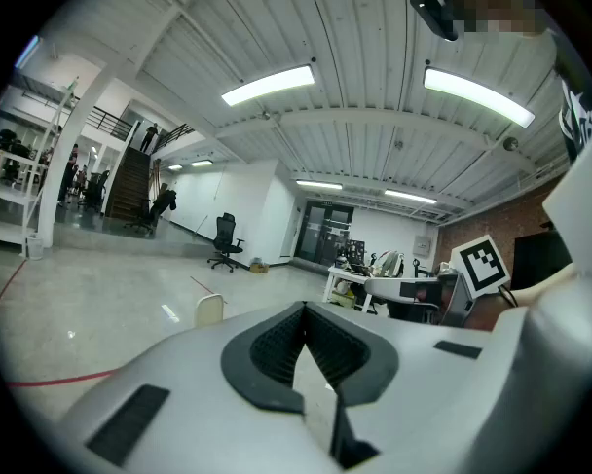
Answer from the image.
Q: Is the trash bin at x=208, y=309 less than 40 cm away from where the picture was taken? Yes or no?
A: no
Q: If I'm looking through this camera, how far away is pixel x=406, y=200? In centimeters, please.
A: 346.9 cm
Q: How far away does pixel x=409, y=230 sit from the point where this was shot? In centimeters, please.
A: 408.4 cm
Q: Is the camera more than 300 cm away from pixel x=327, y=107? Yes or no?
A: no
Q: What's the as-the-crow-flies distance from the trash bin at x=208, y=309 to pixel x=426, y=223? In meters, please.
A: 5.832 m
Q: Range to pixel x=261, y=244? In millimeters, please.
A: 3566 mm
